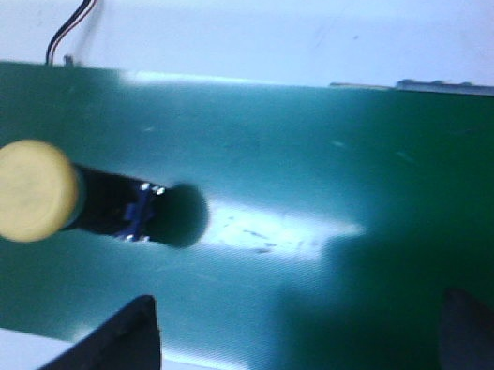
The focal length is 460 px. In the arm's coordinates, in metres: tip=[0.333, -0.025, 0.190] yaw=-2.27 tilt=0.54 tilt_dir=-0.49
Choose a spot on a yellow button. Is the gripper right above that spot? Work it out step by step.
Yellow button: at (38, 177)
Going straight down, the gripper lands at: (334, 304)
Offset right in the picture ~ -0.094 m
Offset up in the picture ~ 0.048 m
Picture right, in the arm's axes = (cos(yaw), sin(yaw)) = (cos(-2.27), sin(-2.27)) = (-0.644, -0.765)
Picture up, in the arm's axes = (-sin(yaw), cos(yaw)) = (0.765, -0.644)
Move = offset right * picture right + offset up * picture up = -0.094 * (-0.644, -0.765) + 0.048 * (0.765, -0.644) = (0.097, 0.041) m
Goal = tip + move = (0.333, -0.025) + (0.097, 0.041) = (0.430, 0.016) m
Distance to move = sqrt(0.097**2 + 0.041**2) = 0.105 m
Lined up (within 0.02 m)? 0.105 >= 0.02, so no
